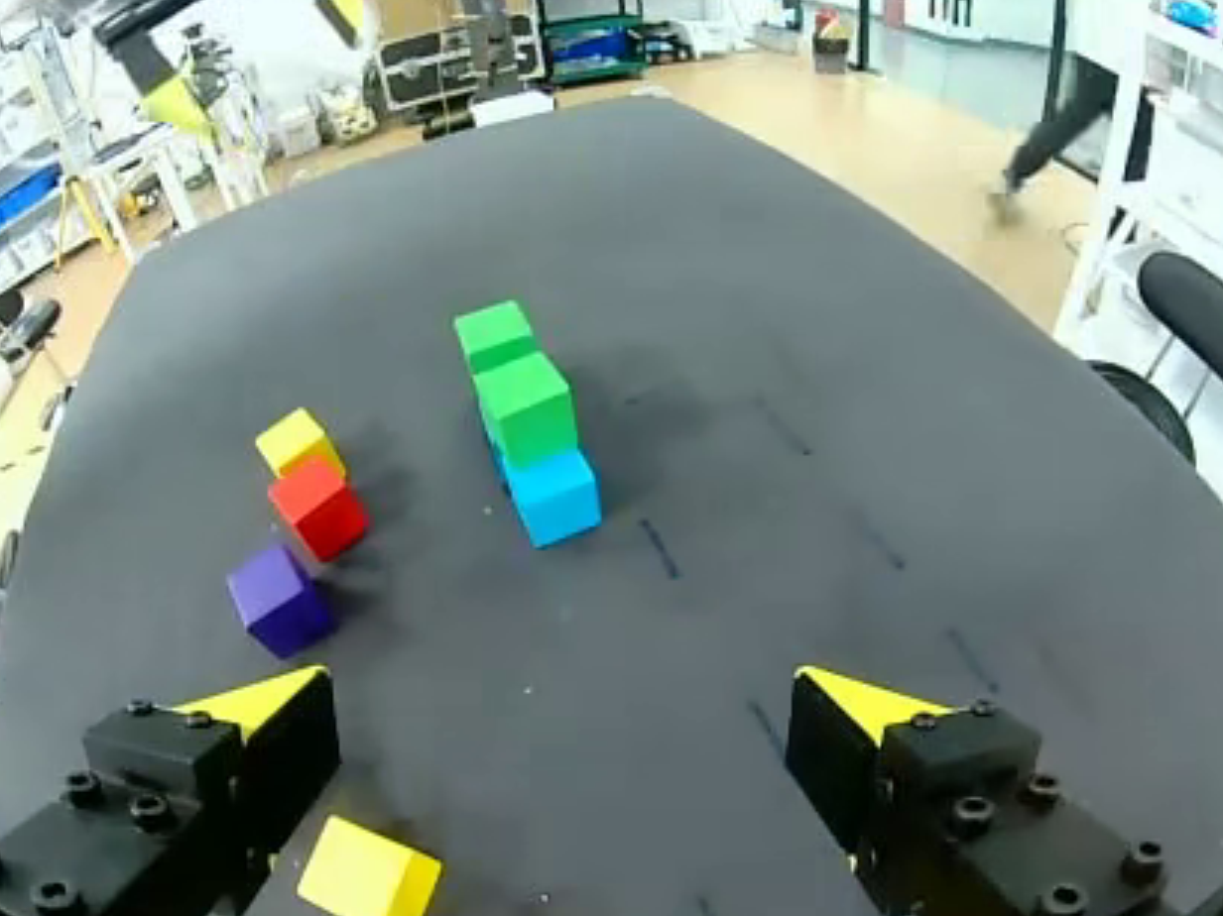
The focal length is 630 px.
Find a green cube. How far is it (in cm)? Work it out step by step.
Pixel: (522, 397)
Opposite edges: (510, 365), (548, 456)
Apparent size = sqrt((548 - 510)^2 + (456 - 365)^2) = 99 px
Physical size: about 3.8 cm
Depth = focal length * physical size / apparent size = 630 * 3.8 / 99 = 24.2 cm
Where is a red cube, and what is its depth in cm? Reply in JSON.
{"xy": [310, 495], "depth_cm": 25.2}
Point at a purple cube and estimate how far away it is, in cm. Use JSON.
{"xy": [284, 614], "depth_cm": 21.9}
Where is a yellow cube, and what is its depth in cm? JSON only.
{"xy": [364, 878], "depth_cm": 14.4}
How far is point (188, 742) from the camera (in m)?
0.06
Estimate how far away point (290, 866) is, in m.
0.17
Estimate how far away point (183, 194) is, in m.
2.10
